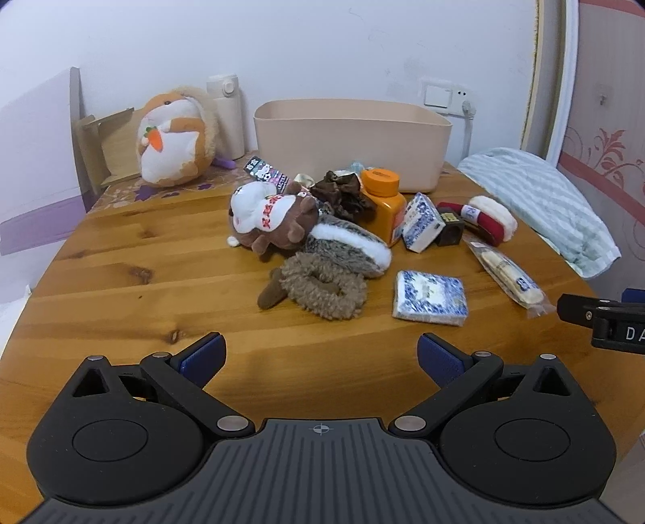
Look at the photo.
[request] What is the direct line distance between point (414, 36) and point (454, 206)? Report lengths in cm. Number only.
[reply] 46.9
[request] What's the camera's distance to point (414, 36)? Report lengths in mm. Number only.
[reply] 519
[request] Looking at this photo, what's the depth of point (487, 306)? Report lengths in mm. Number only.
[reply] 263
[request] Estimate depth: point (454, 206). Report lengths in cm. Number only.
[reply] 36.5
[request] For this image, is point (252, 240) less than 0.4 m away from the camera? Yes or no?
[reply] Yes.
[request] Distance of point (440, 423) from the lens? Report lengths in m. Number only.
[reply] 0.061
